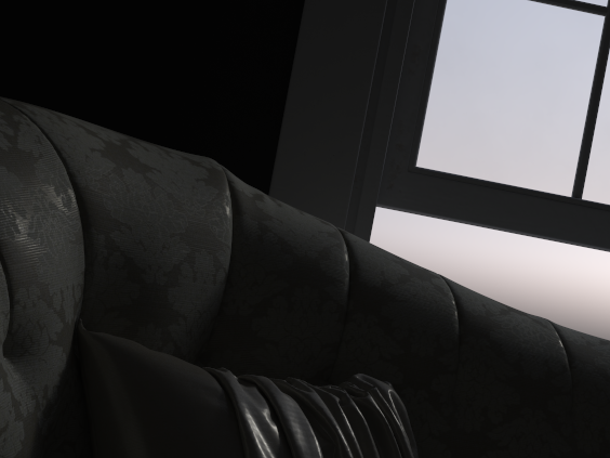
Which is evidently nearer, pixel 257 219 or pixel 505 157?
pixel 257 219

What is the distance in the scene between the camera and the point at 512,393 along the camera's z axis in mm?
1553

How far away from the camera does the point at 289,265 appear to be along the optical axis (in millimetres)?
1535

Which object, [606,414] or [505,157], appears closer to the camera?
[606,414]

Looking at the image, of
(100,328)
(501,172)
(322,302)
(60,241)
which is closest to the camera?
(60,241)

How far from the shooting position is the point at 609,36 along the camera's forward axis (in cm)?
227

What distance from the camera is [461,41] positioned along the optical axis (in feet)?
7.47

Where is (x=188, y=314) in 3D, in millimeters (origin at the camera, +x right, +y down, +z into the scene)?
(-167, 124, 1391)

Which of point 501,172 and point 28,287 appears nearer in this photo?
point 28,287

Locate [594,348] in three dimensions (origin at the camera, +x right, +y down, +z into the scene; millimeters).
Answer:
(519, 212, 1682)

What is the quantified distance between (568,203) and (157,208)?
118 cm

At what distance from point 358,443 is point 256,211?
0.44m

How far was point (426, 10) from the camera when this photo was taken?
2.26 meters

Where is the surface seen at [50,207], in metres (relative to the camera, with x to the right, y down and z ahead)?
(-0.31, -0.02, 1.20)

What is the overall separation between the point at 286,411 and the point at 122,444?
0.71 feet

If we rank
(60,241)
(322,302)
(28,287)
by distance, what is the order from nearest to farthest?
(28,287) < (60,241) < (322,302)

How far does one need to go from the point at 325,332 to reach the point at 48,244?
51 centimetres

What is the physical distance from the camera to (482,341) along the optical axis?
5.24 ft

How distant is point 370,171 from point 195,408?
3.58ft

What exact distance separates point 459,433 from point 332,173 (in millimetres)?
790

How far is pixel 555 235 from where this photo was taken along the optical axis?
221 cm

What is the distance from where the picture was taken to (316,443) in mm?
1224

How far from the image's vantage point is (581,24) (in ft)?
7.49
